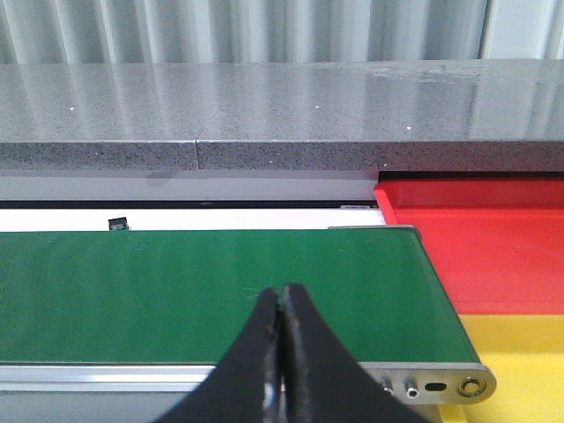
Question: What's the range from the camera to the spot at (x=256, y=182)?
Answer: It's roughly 55.9 centimetres from the lens.

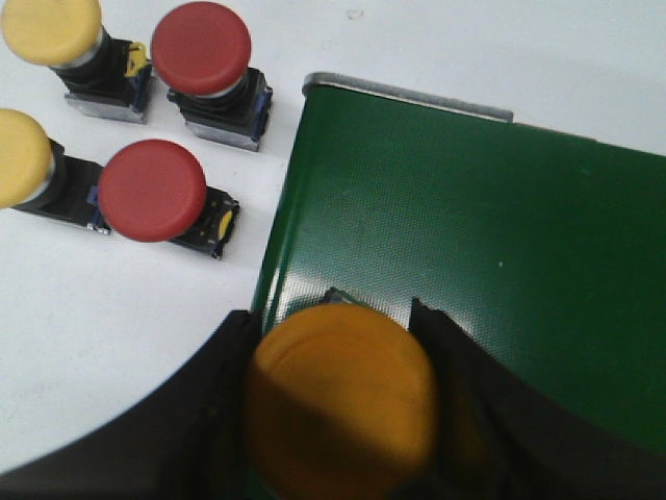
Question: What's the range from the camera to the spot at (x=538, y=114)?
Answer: It's roughly 26.8 centimetres from the lens.

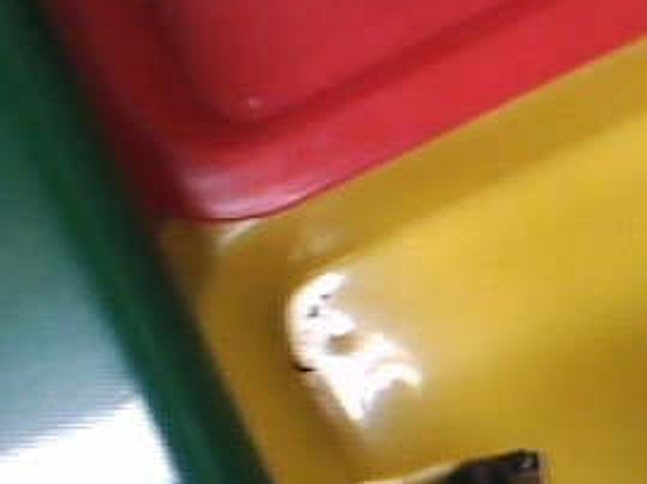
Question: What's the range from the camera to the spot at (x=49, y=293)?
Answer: It's roughly 19.6 centimetres from the lens.

